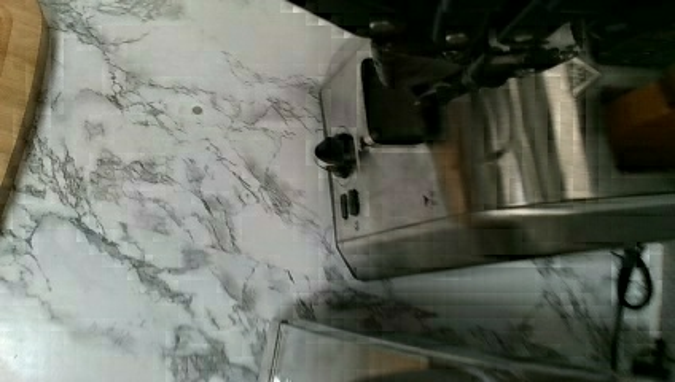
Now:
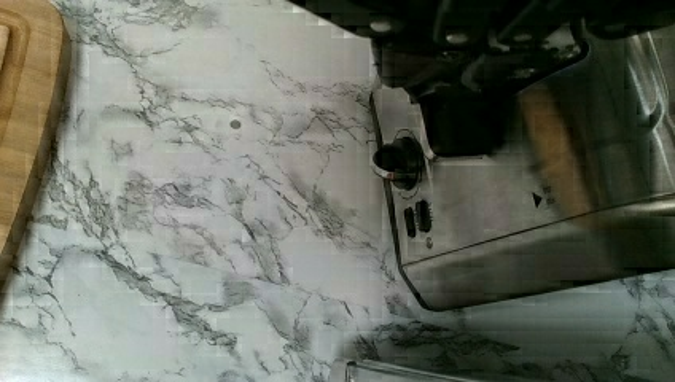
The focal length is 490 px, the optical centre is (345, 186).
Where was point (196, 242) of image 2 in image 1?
[159, 214]
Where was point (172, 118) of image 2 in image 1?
[140, 102]
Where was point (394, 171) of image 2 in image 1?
[331, 163]
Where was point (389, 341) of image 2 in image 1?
[325, 305]
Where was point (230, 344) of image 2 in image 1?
[186, 302]
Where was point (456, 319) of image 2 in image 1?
[384, 288]
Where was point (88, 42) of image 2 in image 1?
[64, 29]
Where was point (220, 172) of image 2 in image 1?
[182, 153]
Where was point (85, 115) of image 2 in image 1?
[61, 97]
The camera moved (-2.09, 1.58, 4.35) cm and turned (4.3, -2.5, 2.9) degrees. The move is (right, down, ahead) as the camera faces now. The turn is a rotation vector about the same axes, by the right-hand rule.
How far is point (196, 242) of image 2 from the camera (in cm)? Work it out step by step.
Match in image 1: (159, 214)
Lens distortion: small
Corrected for the turn = (159, 214) rotated by (-4.3, 2.5, -2.9) degrees = (184, 259)
Disparity in y = 259 - 242 = 17 px
Pixels from centre = 259 - 186 = 73 px
Depth = (focal length × move down - pixels from centre × move ahead) / disparity = (490 × 1.58 - 73 × 4.35) / 17 = (774.2 - 317.55) / 17 = 456.65 / 17 = 26.9 cm
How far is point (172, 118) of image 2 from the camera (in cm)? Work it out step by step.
Match in image 1: (140, 102)
Lens distortion: small
Corrected for the turn = (140, 102) rotated by (-4.3, 2.5, -2.9) degrees = (163, 150)
Disparity in y = 150 - 118 = 32 px
Pixels from centre = 150 - 186 = -36 px
Depth = (focal length × move down - pixels from centre × move ahead) / disparity = (490 × 1.58 - (-36) × 4.35) / 32 = (774.2 - (-156.6)) / 32 = 930.8 / 32 = 29.1 cm
